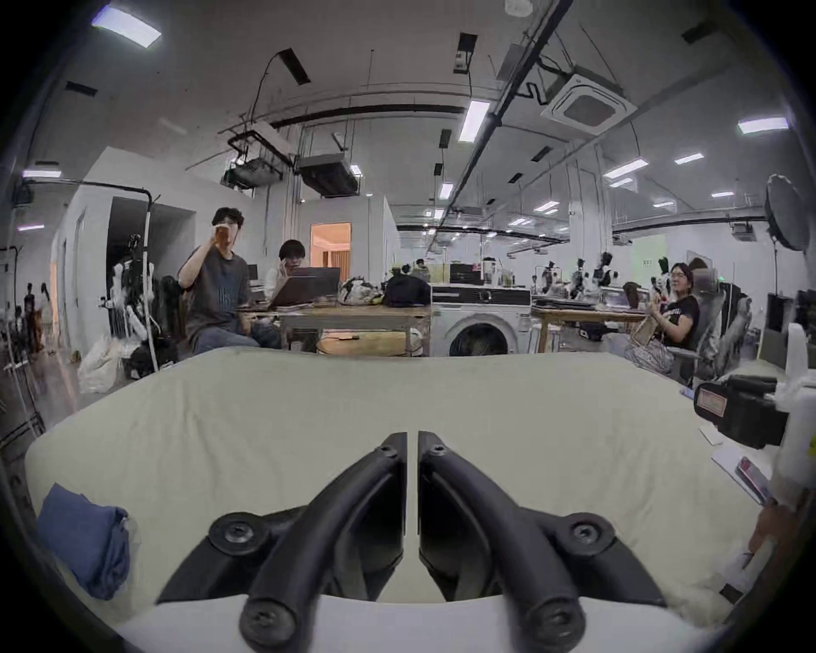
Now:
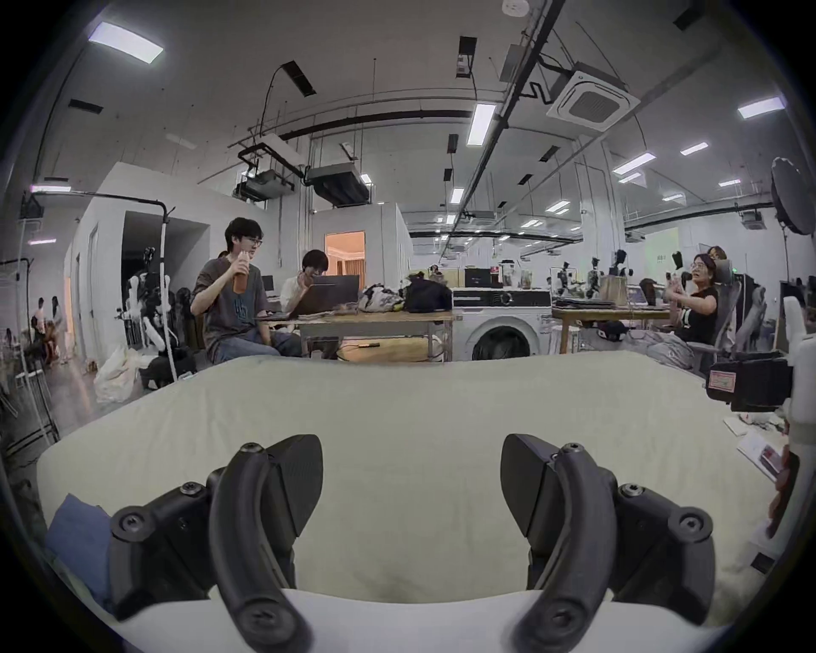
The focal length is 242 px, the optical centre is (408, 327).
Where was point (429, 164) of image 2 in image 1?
[419, 158]
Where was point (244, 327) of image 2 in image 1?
[226, 317]
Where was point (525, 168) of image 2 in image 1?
[516, 167]
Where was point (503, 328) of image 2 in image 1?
[482, 325]
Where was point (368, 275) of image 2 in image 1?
[353, 267]
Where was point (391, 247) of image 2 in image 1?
[377, 240]
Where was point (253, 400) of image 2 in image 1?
[229, 392]
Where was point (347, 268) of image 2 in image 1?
[332, 259]
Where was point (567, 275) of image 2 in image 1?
[551, 274]
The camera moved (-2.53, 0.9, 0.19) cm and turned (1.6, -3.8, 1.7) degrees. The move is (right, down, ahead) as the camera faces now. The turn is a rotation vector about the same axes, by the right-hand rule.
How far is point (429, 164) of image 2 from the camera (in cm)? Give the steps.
Same point in image 1: (419, 158)
Lens distortion: too large to triangulate
Depth by eye: about 694.3 cm
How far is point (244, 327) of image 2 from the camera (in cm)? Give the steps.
Same point in image 1: (226, 317)
Lens distortion: too large to triangulate
Depth by eye: about 119.8 cm
